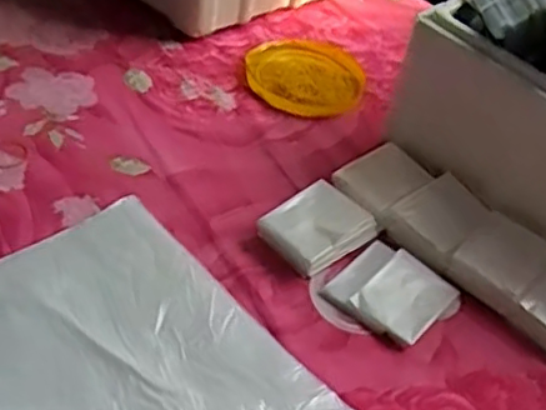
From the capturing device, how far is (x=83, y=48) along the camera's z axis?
84.5cm

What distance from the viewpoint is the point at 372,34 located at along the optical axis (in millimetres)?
948

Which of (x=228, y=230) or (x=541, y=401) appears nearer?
(x=541, y=401)

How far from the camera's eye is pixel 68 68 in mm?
814

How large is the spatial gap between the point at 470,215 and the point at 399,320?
5.18 inches

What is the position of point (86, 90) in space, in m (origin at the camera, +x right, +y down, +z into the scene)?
(-0.195, -0.120, 0.795)

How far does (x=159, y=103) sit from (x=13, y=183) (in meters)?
0.189

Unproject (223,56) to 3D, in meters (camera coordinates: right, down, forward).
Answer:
(-0.057, -0.169, 0.860)

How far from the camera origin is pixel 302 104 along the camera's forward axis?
2.685 ft

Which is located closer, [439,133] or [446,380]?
[446,380]

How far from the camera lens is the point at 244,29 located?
91.4 centimetres

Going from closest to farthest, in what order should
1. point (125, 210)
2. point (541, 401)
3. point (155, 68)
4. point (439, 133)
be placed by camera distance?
point (541, 401)
point (125, 210)
point (439, 133)
point (155, 68)

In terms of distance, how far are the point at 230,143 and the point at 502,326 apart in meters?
0.314

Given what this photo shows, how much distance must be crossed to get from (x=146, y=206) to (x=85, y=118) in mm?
155

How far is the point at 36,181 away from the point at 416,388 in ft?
1.221

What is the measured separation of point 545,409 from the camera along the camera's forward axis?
0.566 metres

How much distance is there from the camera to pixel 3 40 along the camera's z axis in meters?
0.848

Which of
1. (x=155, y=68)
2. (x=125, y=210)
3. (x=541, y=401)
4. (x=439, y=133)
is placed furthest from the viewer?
(x=155, y=68)

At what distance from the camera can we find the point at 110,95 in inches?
31.64

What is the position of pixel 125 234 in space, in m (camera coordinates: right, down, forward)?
(-0.123, 0.024, 0.634)

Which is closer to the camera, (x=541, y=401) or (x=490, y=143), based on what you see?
(x=541, y=401)

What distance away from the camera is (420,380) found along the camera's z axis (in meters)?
0.569

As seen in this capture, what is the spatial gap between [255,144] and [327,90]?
139 millimetres
